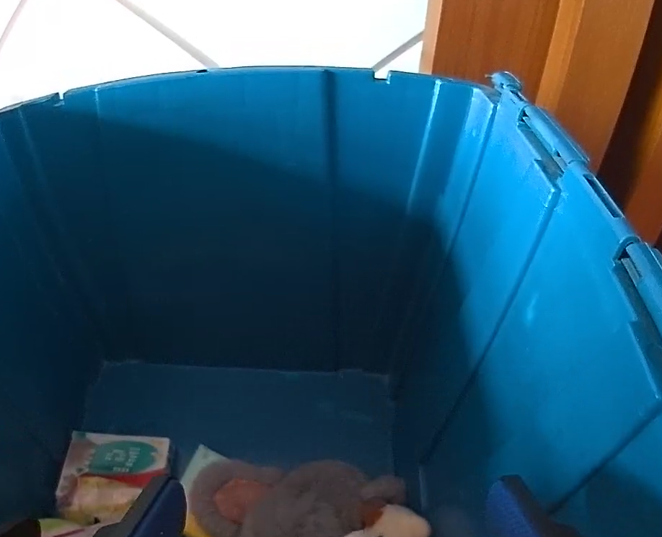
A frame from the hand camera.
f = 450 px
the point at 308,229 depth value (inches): 13
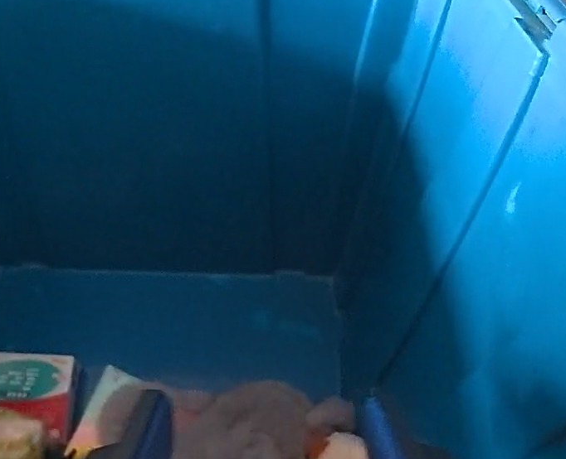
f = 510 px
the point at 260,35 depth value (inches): 11
